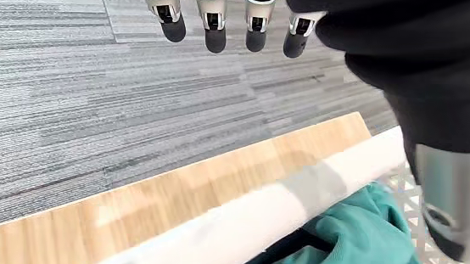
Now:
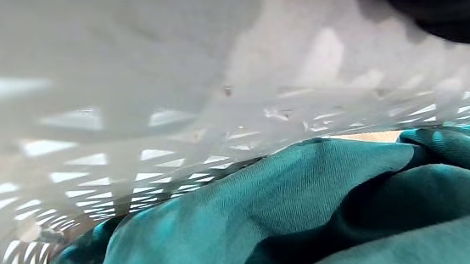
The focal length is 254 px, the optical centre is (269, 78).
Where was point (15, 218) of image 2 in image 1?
out of view
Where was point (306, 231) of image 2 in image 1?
out of view
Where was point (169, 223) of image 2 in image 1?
out of view
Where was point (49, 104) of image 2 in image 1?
out of view
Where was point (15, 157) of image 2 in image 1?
out of view
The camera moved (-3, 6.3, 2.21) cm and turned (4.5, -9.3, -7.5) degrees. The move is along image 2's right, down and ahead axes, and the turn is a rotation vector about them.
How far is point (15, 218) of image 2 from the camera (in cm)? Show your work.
Same point in image 1: out of view, so can't triangulate
Estimated depth ≈ 10.3 cm
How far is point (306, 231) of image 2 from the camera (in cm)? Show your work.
Same point in image 1: out of view, so can't triangulate
Estimated depth ≈ 9.4 cm
